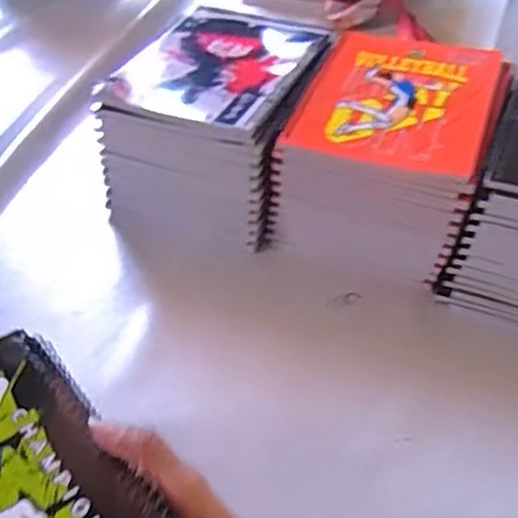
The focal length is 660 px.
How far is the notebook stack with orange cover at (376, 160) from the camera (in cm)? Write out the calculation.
Edge pixels: (427, 41), (354, 270)
Actual size ≈ 21.6 cm
Size in the image = sqrt((427 - 354)^2 + (270 - 41)^2) = 240 px
Depth = focal length * actual size / size in the image = 660 * 21.6 / 240 = 59.4 cm
